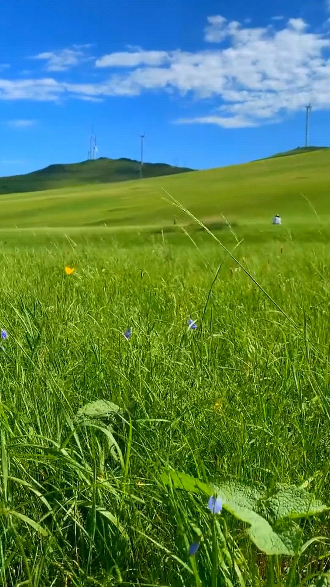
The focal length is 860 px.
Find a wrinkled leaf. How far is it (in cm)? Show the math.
Pixel: (253, 507)
Edges: (164, 473), (301, 530)
Apparent span = √((301 - 164)² + (530 - 473)²) = 148 px
Physical span ≈ 21.0 cm
Distance from the camera = focal length · physical span / apparent span = 860 · 21.0 / 148 = 122.0 cm
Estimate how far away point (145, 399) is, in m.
1.585
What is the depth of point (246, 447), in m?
1.406
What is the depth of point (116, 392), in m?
1.636
